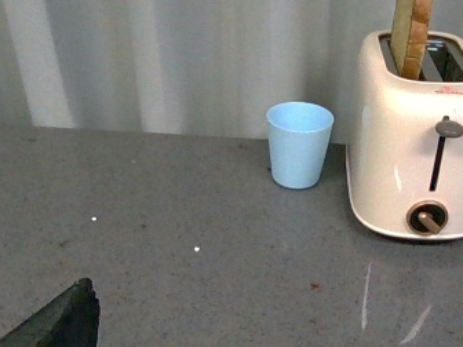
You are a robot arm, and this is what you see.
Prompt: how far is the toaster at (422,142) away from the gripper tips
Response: Something like 0.431m.

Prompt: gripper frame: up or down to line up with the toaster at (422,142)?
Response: The gripper should go down.

